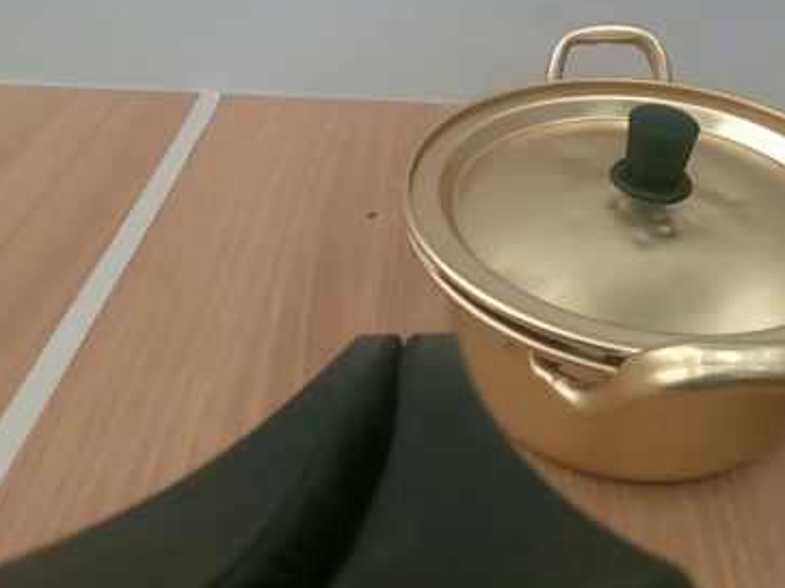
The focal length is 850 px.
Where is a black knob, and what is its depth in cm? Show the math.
Location: (662, 132)
Endpoints: (648, 202), (659, 105)
Size in pixels = √((659 - 648)² + (202 - 105)²) = 98 px
Actual size ≈ 3.2 cm
Depth = focal length · actual size / size in pixels = 850 · 3.2 / 98 = 27.8 cm
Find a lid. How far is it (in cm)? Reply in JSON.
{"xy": [626, 215], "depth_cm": 27.4}
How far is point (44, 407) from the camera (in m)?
0.289
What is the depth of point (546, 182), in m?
0.291
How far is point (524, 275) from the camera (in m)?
0.256
